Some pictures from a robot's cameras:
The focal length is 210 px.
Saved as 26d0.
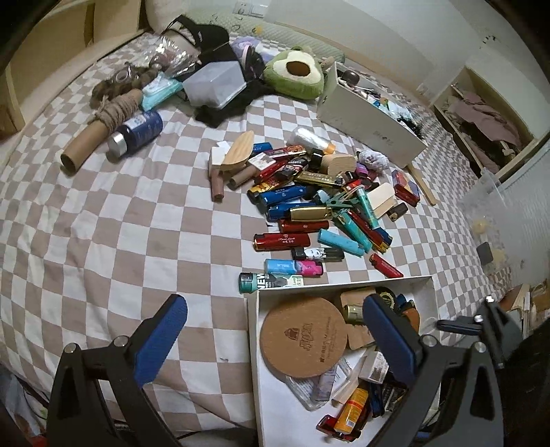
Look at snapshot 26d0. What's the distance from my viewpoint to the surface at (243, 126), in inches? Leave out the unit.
14.6

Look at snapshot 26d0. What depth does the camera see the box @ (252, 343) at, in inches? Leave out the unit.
7.4

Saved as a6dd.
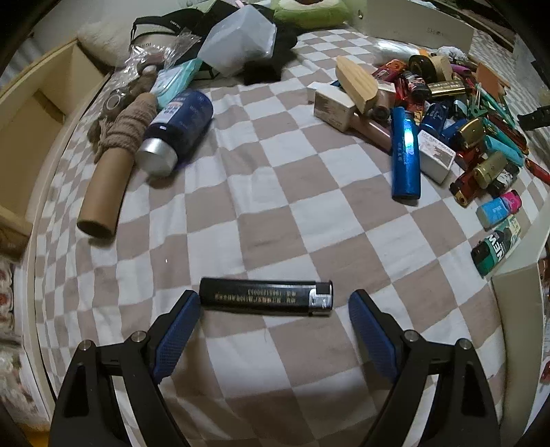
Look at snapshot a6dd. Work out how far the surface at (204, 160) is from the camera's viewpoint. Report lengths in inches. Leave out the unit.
6.8

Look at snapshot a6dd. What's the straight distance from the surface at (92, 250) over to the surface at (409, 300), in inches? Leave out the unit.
10.5

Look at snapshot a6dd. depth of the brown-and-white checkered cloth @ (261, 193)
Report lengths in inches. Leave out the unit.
5.9

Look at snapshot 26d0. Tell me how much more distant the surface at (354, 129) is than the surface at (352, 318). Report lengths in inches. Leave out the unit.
9.6

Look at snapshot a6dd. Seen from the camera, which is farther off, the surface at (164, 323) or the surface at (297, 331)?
surface at (297, 331)

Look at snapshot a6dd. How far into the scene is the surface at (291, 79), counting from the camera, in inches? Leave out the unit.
8.6

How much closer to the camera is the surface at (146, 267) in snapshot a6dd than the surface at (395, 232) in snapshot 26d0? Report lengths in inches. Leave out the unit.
9.3

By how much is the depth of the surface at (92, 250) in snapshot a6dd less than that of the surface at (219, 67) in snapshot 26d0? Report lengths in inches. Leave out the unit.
5.8

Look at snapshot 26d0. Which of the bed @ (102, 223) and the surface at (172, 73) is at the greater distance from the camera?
surface at (172, 73)

